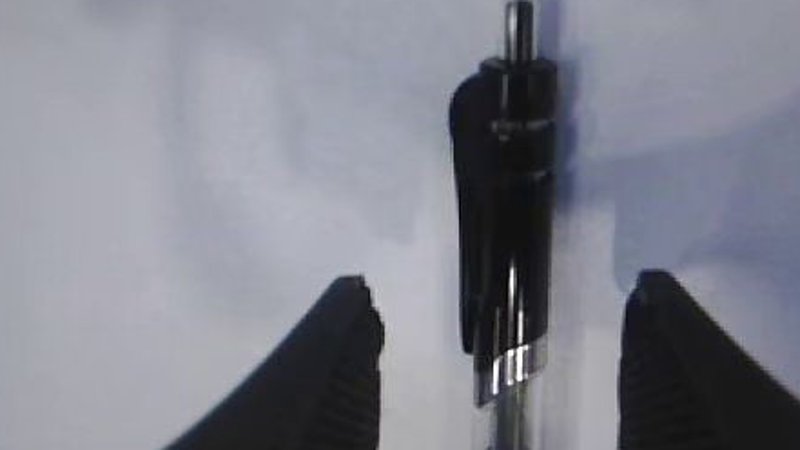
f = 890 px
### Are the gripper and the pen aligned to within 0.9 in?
Yes

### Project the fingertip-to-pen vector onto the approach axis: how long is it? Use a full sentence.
Moving straight along its axis, the tool tip reaches the level of the pen after 0.4 in.

